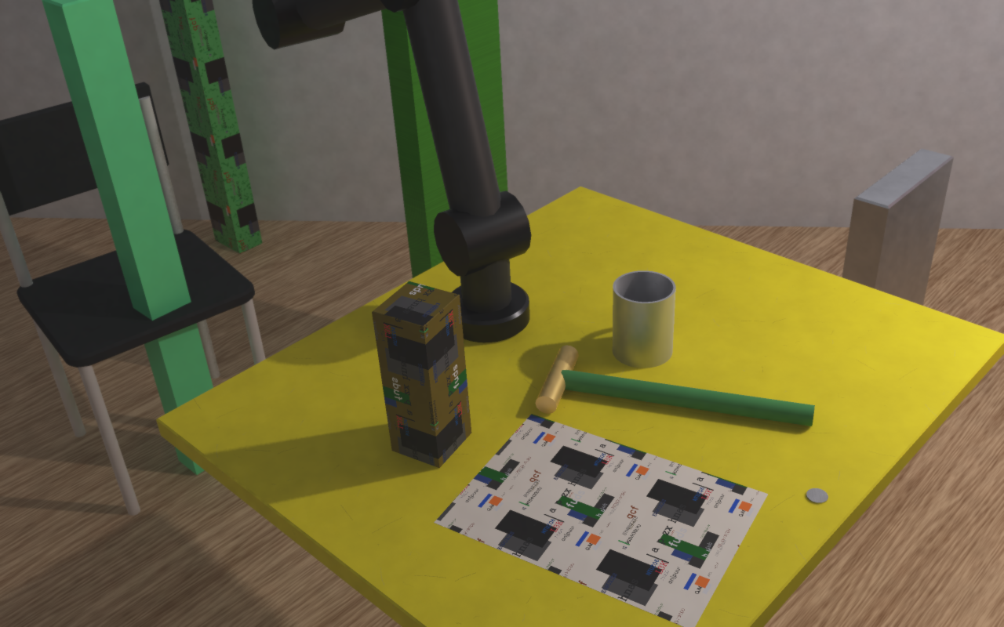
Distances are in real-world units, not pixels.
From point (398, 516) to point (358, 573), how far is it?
0.088 m

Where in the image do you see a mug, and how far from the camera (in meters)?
[643,320], 1.267 meters

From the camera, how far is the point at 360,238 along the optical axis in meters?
3.479

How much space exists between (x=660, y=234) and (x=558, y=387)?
17.83 inches

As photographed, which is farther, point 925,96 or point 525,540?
point 925,96

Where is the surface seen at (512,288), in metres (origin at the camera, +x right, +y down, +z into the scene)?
(0.015, -0.036, 1.421)

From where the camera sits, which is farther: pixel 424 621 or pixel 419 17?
pixel 419 17

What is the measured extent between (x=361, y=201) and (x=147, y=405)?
1.122 meters

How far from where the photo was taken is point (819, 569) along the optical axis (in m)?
2.145

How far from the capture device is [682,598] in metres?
0.988

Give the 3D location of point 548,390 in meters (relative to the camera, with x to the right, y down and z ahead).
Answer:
(0.057, 0.094, 1.234)

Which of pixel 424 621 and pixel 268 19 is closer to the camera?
pixel 424 621

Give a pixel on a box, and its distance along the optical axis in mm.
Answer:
[423,371], 1093 mm

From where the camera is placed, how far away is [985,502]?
2282mm

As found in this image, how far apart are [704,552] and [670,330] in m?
0.340

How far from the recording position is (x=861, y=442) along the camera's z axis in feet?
3.823

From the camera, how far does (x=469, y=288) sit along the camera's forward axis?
4.457 feet

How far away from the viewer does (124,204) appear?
2097 millimetres

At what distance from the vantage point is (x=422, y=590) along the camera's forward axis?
1014mm
